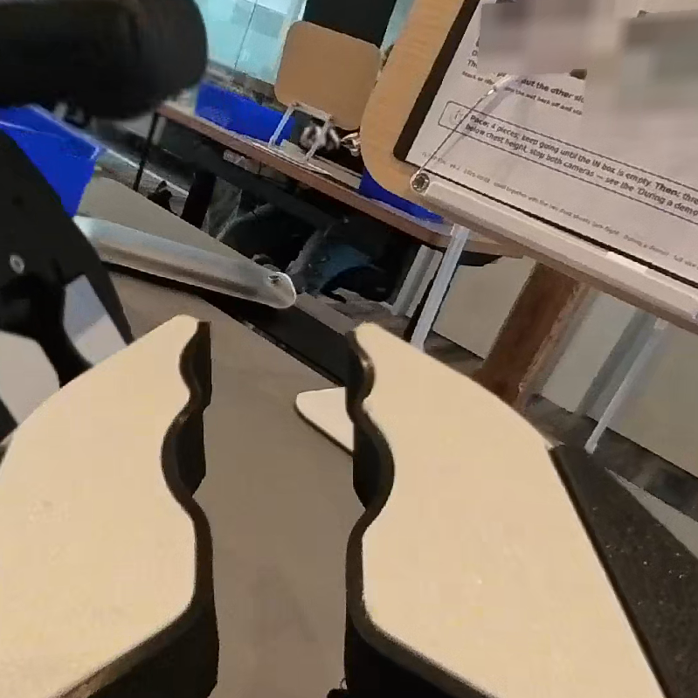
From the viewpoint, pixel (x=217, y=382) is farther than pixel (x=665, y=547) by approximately 36.3 cm.
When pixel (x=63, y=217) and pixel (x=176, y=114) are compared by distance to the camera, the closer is pixel (x=63, y=217).
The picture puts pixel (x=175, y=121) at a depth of 233.7 cm.
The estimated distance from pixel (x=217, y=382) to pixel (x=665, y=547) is 38.3 cm.
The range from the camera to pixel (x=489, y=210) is 45.3 cm.
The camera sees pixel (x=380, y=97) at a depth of 51.5 cm.
